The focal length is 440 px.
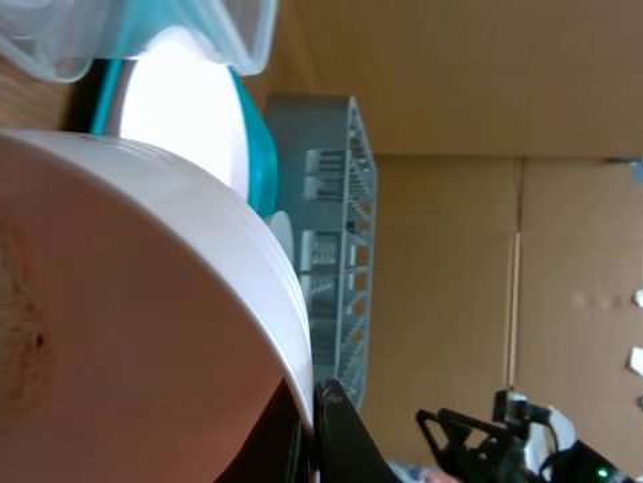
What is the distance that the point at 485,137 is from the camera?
1.005 m

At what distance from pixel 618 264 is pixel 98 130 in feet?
3.847

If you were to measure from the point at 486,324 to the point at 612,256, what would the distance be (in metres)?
0.334

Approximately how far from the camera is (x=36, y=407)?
120 millimetres

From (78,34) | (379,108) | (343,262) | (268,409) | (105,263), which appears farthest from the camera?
(379,108)

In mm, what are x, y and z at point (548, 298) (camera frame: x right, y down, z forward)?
(551, 138, 1064)

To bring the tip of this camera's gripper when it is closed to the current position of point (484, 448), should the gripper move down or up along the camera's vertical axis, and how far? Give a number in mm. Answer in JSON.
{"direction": "down", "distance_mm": 203}

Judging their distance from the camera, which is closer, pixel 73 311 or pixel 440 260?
pixel 73 311

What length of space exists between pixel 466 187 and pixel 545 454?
0.724 m

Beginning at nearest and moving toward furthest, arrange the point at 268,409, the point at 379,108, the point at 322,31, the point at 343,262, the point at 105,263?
the point at 268,409, the point at 105,263, the point at 343,262, the point at 322,31, the point at 379,108

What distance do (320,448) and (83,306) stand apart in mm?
86

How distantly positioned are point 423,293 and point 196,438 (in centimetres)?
103.5

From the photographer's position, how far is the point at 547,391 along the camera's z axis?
3.414ft

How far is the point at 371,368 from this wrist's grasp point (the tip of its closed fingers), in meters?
1.061

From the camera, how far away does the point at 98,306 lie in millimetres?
120

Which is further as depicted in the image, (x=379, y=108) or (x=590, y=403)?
(x=590, y=403)

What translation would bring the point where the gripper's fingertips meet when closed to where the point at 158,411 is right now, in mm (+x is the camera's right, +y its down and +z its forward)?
(-45, 16, 31)

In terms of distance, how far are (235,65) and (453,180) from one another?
3.384 feet

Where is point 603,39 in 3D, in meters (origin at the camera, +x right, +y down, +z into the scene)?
(0.405, -0.290, 0.630)

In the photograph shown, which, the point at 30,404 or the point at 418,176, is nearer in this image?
the point at 30,404

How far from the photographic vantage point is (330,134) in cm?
51.1

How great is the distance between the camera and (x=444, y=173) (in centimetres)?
113.5

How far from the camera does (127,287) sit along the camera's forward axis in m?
0.116

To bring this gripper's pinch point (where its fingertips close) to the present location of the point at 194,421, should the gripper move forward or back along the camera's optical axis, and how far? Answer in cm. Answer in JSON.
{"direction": "forward", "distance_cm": 3.0}

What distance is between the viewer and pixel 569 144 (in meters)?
1.001

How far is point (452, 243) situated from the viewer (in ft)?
3.657

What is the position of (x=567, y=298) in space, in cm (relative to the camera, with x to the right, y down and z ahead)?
(59.2, 13.7, 105.7)
